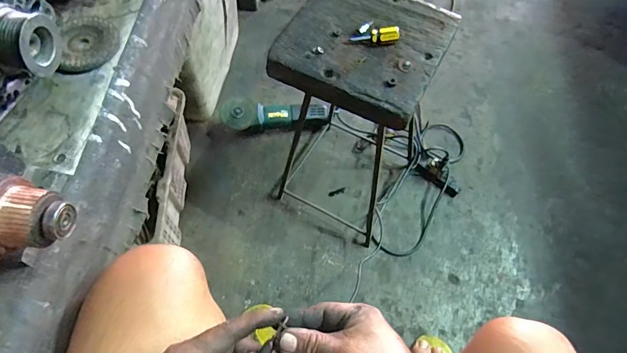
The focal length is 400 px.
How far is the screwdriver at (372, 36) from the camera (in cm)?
63.4
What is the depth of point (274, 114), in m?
1.065
